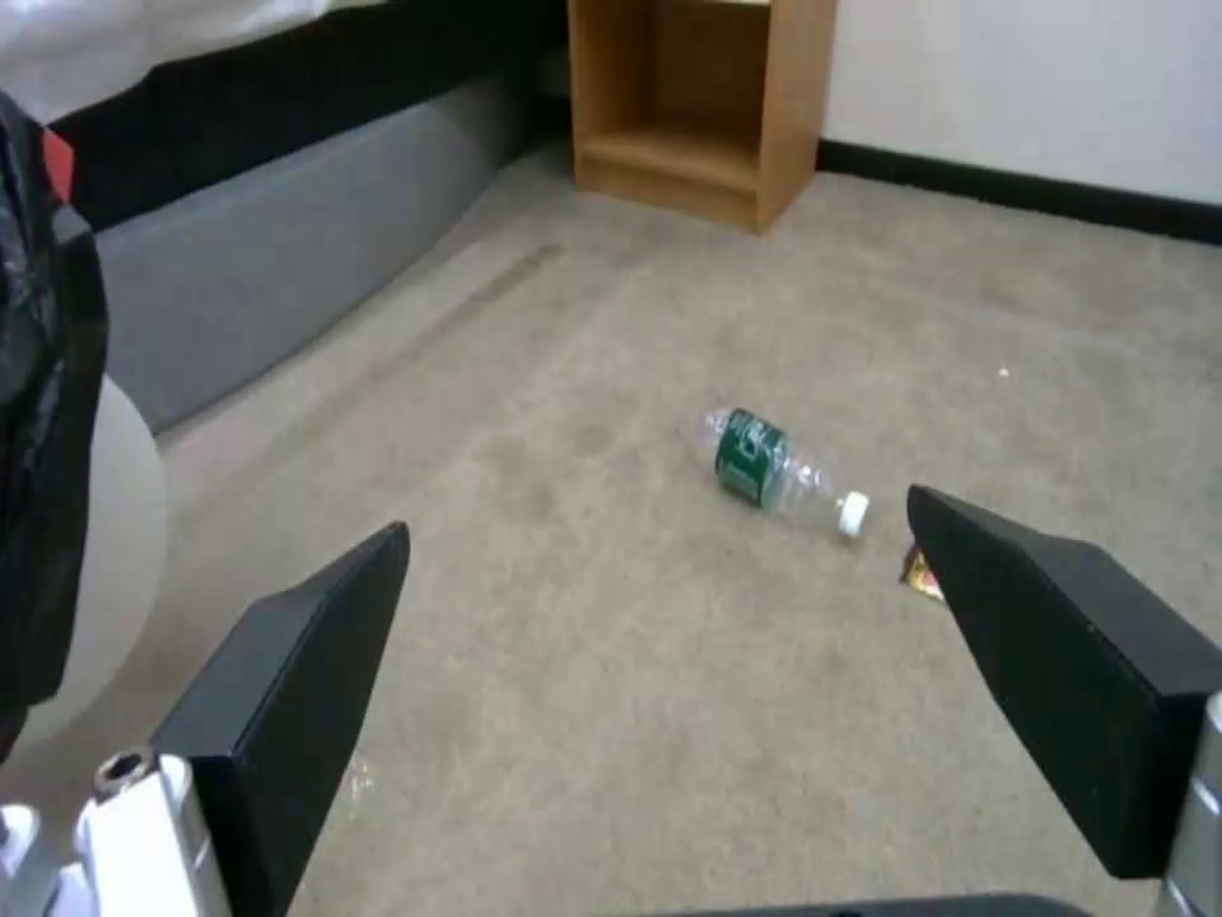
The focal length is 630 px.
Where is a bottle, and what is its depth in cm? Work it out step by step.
Position in the image: (749, 454)
Edge pixels: (701, 429), (862, 521)
Size in pixels = √((862 − 701)² + (521 − 429)²) = 185 px
Real size ≈ 18.0 cm
Depth = focal length × real size / size in pixels = 630 × 18.0 / 185 = 61.3 cm
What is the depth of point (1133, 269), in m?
0.981
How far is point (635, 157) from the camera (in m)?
1.197
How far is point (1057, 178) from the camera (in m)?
1.110
